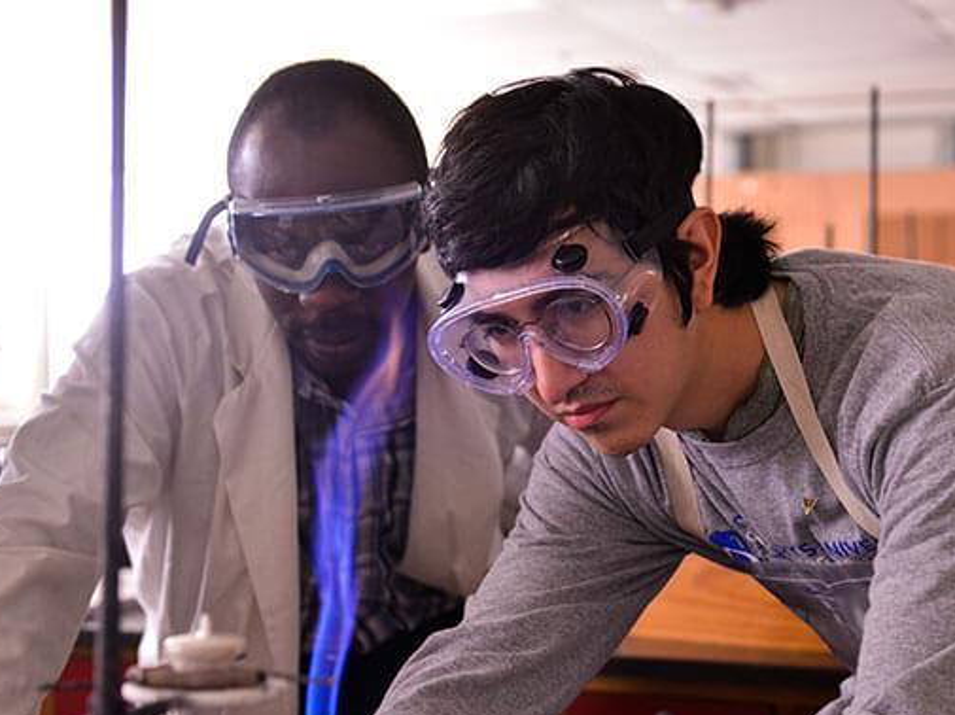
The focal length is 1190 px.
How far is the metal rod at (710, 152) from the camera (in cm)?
281.4
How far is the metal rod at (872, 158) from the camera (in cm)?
279.5
